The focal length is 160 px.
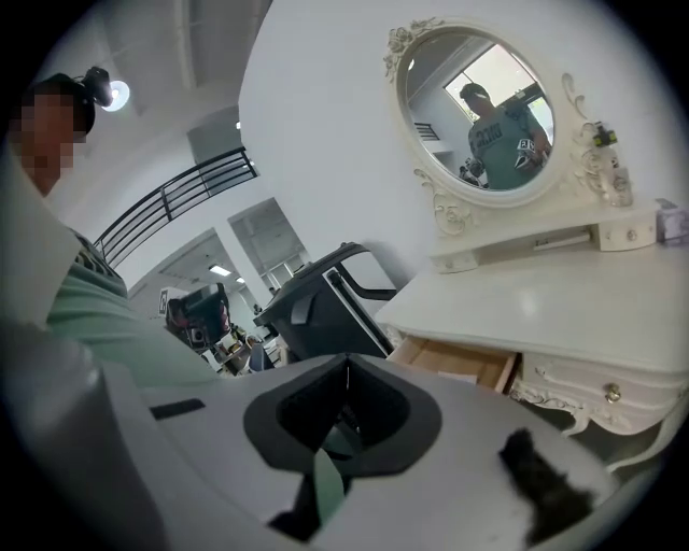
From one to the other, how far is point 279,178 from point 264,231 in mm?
1935

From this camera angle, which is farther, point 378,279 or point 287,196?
point 287,196

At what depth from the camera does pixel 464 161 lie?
1.369 ft

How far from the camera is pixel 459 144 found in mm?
397

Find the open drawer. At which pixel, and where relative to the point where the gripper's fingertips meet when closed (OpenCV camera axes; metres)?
(459, 362), offset (0.318, 0.193, 0.263)

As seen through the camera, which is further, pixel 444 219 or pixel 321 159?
pixel 321 159

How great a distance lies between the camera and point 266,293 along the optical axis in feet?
6.724

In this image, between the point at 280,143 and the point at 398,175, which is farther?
the point at 280,143

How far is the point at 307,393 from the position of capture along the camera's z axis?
0.068 metres

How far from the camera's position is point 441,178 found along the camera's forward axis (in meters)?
0.487

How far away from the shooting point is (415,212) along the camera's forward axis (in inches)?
28.07

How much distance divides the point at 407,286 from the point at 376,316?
208mm

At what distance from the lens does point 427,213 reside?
66.5 cm

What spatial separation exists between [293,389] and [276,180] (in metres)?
2.291

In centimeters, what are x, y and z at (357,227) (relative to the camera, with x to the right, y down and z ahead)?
(7.0, -33.4, 112.2)

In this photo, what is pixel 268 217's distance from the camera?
2802 millimetres

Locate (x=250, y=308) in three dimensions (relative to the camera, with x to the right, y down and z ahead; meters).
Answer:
(-2.664, 0.922, 3.981)

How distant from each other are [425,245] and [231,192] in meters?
2.657
